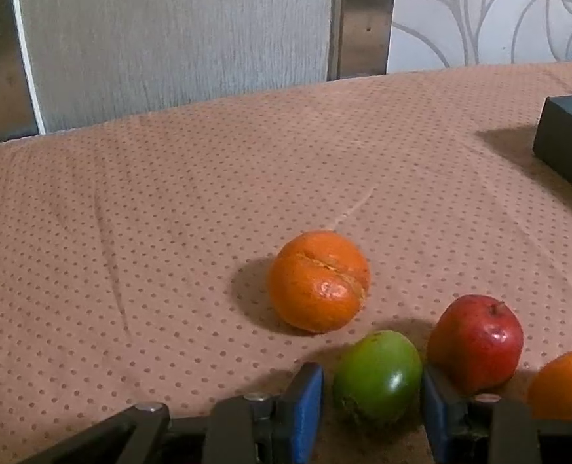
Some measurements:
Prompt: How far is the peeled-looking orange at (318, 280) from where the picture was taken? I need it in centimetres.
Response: About 17.5 cm.

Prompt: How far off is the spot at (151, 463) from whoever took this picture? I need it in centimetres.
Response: About 8.2 cm.

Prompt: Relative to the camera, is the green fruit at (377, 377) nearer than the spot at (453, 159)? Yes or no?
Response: Yes.

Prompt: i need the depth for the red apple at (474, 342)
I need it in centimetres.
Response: About 14.9 cm.

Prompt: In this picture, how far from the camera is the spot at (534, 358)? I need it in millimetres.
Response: About 171 mm.

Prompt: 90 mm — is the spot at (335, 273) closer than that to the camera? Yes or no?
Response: No.

